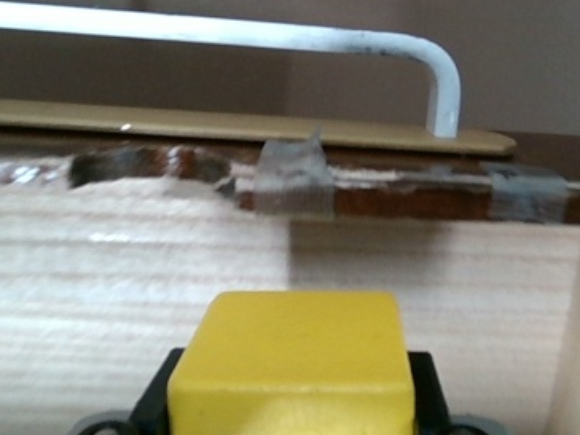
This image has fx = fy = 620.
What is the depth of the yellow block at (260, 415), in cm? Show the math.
Actual size ≈ 4.8 cm
Edge pixels: (171, 415), (413, 415)
Size in pixels = 413 - 171 = 242 px
Depth = focal length · actual size / size in pixels = 620 · 4.8 / 242 = 12.3 cm
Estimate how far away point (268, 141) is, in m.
0.17
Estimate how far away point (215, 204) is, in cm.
22.9
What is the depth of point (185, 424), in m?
0.12
